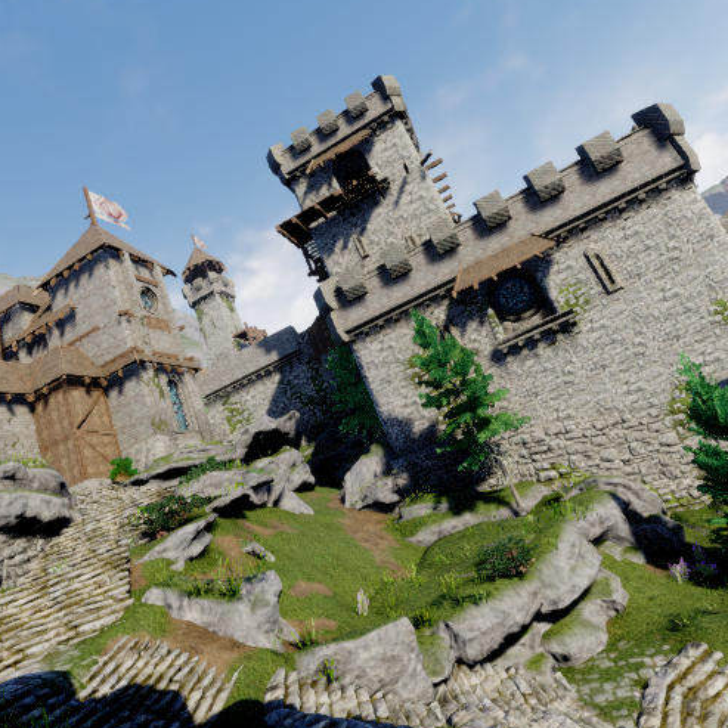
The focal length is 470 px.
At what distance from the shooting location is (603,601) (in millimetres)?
16127

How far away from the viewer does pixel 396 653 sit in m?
12.4

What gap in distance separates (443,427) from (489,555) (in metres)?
11.3

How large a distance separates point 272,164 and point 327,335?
15.7m

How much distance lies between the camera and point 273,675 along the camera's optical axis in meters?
11.1

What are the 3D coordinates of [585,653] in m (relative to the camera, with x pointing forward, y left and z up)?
(14.84, -6.42, -8.46)

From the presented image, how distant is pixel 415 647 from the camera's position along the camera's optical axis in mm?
12567

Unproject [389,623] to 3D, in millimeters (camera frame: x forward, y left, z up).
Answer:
(12807, -597, -6796)

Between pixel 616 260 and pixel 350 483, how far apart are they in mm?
18859

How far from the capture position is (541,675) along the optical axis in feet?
46.6

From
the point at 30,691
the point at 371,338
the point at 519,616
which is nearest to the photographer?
the point at 30,691

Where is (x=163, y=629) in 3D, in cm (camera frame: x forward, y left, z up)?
(1183, 511, -669)

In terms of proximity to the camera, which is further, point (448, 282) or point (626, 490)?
point (448, 282)

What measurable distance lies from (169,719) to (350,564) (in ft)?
34.7

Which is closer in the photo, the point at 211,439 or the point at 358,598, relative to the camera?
the point at 358,598

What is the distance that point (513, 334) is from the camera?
26044 mm

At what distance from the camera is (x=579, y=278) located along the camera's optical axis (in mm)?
25942

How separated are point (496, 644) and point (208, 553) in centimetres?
948

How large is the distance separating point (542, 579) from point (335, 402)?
94.3ft

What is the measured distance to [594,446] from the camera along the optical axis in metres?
24.5

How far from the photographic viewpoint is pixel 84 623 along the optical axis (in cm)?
1200

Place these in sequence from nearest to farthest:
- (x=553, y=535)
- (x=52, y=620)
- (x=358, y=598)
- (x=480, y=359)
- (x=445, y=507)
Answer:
1. (x=52, y=620)
2. (x=358, y=598)
3. (x=553, y=535)
4. (x=445, y=507)
5. (x=480, y=359)
